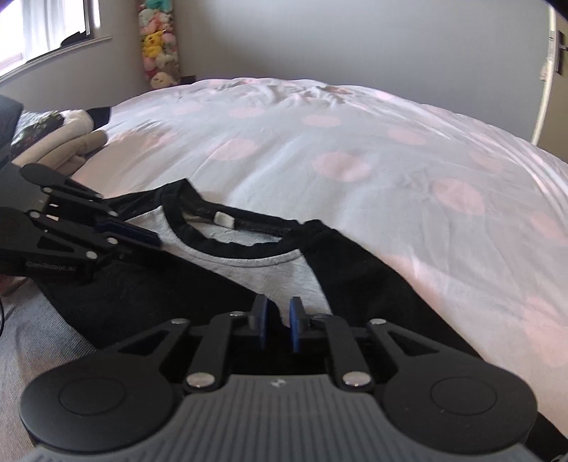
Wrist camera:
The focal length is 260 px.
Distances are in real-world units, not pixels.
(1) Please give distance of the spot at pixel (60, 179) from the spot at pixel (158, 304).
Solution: Roughly 150 mm.
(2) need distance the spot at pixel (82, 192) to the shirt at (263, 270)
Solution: Roughly 170 mm.
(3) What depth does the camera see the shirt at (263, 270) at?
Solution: Roughly 192 mm.
